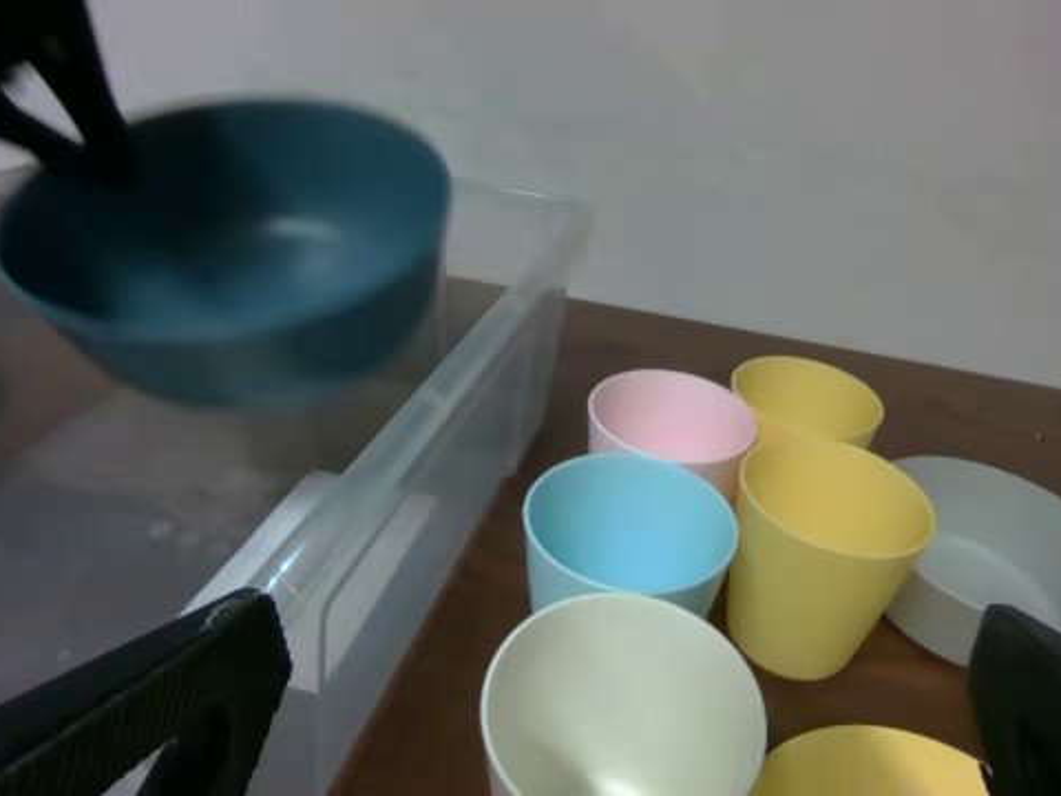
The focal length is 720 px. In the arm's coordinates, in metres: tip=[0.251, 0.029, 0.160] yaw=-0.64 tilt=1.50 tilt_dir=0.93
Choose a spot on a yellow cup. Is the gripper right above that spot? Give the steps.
Yellow cup: pixel (836, 518)
Spot straight below the gripper: below the image
Gap right in the image ≈ 0.105 m
Gap up in the image ≈ 0.192 m
Image right, in the arm's axes = (cos(yaw), sin(yaw)) = (cos(-0.64), sin(-0.64)) = (0.802, -0.597)
Image up, in the arm's axes = (-sin(yaw), cos(yaw)) = (0.597, 0.802)
Move = gap right × image right + gap up × image up = 0.105 × (0.802, -0.597) + 0.192 × (0.597, 0.802) = (0.199, 0.091) m
New position = tip + move = (0.251, 0.029) + (0.199, 0.091) = (0.450, 0.120) m
Distance to move = √(0.199² + 0.091²) = 0.219 m
Lined up (within 0.02 m)? 0.219 ≥ 0.02, so no
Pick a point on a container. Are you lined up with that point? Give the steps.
Container: pixel (116, 505)
Spot straight below the gripper: below the image
Gap right in the image ≈ -0.231 m
Gap up in the image ≈ 0.205 m
Image right, in the arm's axes = (cos(yaw), sin(yaw)) = (cos(-0.64), sin(-0.64)) = (0.802, -0.597)
Image up, in the arm's axes = (-sin(yaw), cos(yaw)) = (0.597, 0.802)
Move = gap right × image right + gap up × image up = -0.231 × (0.802, -0.597) + 0.205 × (0.597, 0.802) = (-0.063, 0.302) m
New position = tip + move = (0.251, 0.029) + (-0.063, 0.302) = (0.188, 0.331) m
Distance to move = √((-0.063)² + 0.302²) = 0.309 m
Lined up (within 0.02 m)? 0.309 ≥ 0.02, so no
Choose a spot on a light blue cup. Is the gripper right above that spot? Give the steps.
Light blue cup: pixel (631, 520)
Spot straight below the gripper: below the image
Gap right in the image ≈ 0.013 m
Gap up in the image ≈ 0.169 m
Image right, in the arm's axes = (cos(yaw), sin(yaw)) = (cos(-0.64), sin(-0.64)) = (0.802, -0.597)
Image up, in the arm's axes = (-sin(yaw), cos(yaw)) = (0.597, 0.802)
Move = gap right × image right + gap up × image up = 0.013 × (0.802, -0.597) + 0.169 × (0.597, 0.802) = (0.111, 0.128) m
New position = tip + move = (0.251, 0.029) + (0.111, 0.128) = (0.362, 0.157) m
Distance to move = √(0.111² + 0.128²) = 0.169 m
Lined up (within 0.02 m)? 0.169 ≥ 0.02, so no
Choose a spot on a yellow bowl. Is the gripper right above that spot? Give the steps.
Yellow bowl: pixel (847, 761)
Spot straight below the gripper: below the image
Gap right in the image ≈ 0.083 m
Gap up in the image ≈ 0.081 m
Image right, in the arm's axes = (cos(yaw), sin(yaw)) = (cos(-0.64), sin(-0.64)) = (0.802, -0.597)
Image up, in the arm's axes = (-sin(yaw), cos(yaw)) = (0.597, 0.802)
Move = gap right × image right + gap up × image up = 0.083 × (0.802, -0.597) + 0.081 × (0.597, 0.802) = (0.115, 0.015) m
New position = tip + move = (0.251, 0.029) + (0.115, 0.015) = (0.366, 0.044) m
Distance to move = √(0.115² + 0.015²) = 0.116 m
Lined up (within 0.02 m)? 0.116 ≥ 0.02, so no
